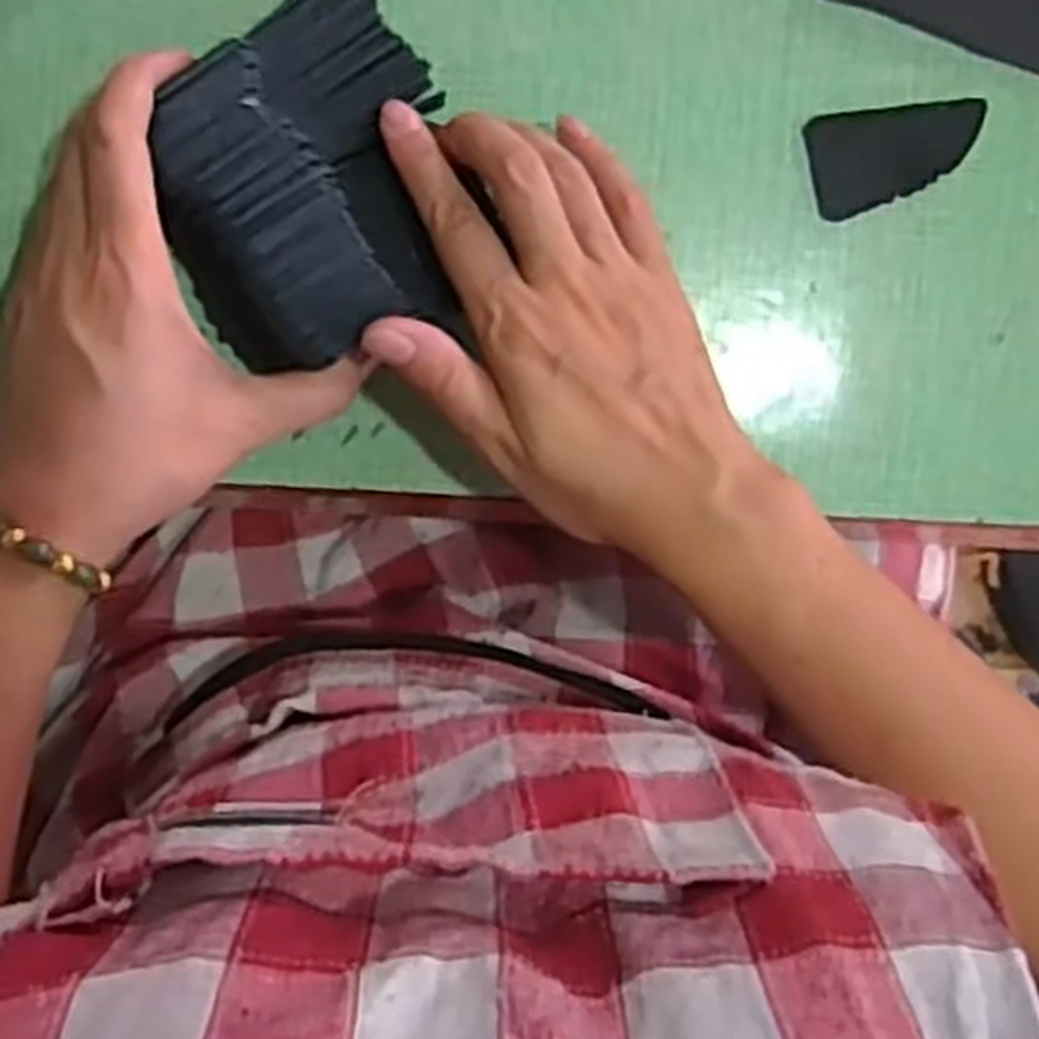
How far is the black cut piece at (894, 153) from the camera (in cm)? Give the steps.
Endpoints: (801, 138), (986, 115)
Physical span ≈ 6.7 cm
Span in pixels = √((986 − 801)² + (138 − 115)²) = 186 px
Focal length ≈ 1250 px
Distance = focal length × physical span ÷ span in pixels = 1250 × 6.7 ÷ 186 = 45.0 cm
